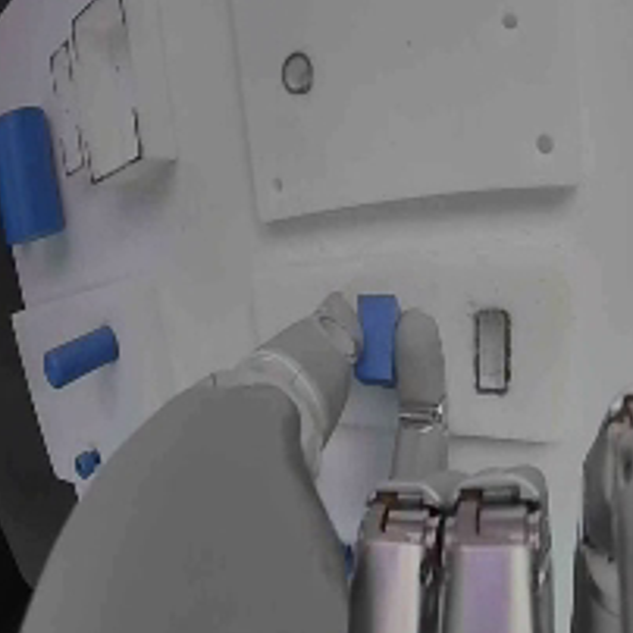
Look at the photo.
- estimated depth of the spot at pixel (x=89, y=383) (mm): 223
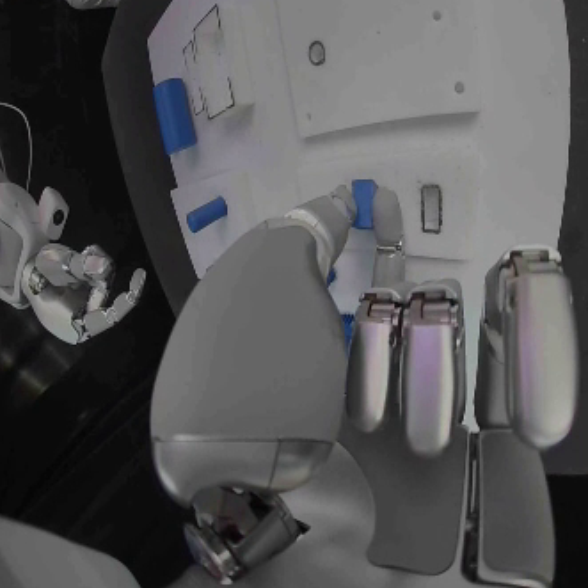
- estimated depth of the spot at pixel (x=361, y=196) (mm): 127
